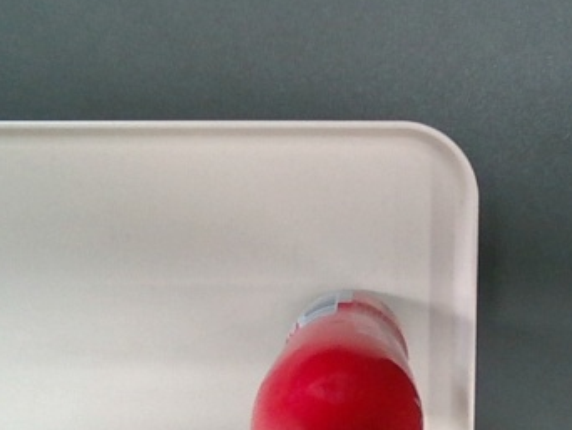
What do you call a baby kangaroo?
A joey.
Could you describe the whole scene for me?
A pale, off-white tray with a thin raised rim and a rounded corner lies on a dark grey surface. Near its right side is a glossy red object with a narrower end that has a light bluish-white patch on it. The rest of the tray in view looks bare.
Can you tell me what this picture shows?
A shiny red rounded object, cut off by the bottom edge of the photo, over a pale tray with a raised rim on a dark grey surface.
How far away does the tray near x=54, y=317 sit from the point where this was shot?
0.310 meters.
What's the camera depth reading for pixel x=52, y=188?
0.312 meters.
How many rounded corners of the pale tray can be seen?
Just one.
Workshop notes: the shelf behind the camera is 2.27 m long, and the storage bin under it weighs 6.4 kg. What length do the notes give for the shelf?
2.27 m
